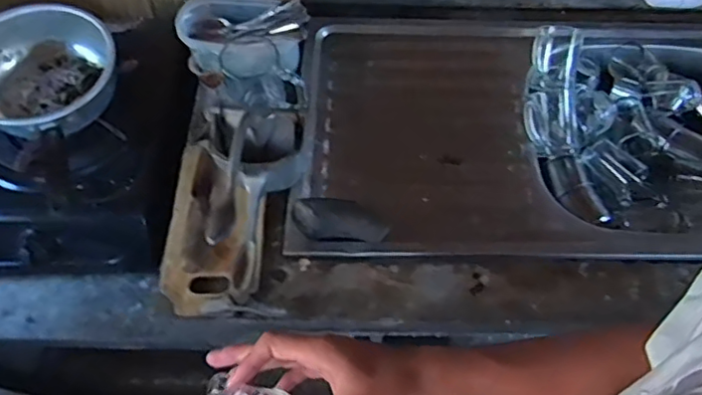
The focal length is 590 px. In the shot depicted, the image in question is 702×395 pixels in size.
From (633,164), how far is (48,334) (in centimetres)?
84.4

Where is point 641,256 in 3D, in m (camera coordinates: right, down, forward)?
(0.371, 0.075, 0.727)

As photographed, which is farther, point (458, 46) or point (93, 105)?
point (458, 46)

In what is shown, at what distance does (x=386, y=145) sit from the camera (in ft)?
2.69

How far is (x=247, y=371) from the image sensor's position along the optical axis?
1.532 ft

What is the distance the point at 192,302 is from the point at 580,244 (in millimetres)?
485

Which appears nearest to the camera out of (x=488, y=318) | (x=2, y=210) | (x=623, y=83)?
(x=488, y=318)

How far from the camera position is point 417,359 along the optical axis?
45.5 cm

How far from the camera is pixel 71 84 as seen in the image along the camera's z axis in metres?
0.87

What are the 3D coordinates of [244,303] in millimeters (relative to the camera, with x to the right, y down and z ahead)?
(-117, 117, 670)

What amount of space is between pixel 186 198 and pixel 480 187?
38.1 cm

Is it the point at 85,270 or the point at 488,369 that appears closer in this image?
the point at 488,369

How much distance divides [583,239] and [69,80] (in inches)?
29.70

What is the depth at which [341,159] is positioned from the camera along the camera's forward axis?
2.655ft

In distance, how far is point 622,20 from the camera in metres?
0.90

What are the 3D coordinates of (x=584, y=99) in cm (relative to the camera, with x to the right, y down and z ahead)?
(35.4, -14.7, 85.8)

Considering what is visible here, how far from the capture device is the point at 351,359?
451 millimetres

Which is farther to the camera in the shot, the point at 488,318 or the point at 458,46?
the point at 458,46

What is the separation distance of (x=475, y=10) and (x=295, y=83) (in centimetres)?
36.0

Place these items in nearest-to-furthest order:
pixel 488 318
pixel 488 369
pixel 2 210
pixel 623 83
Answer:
pixel 488 369 < pixel 488 318 < pixel 2 210 < pixel 623 83

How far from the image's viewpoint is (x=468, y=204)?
29.92 inches

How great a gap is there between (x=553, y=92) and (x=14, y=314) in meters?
0.82

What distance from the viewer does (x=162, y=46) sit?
1002 mm
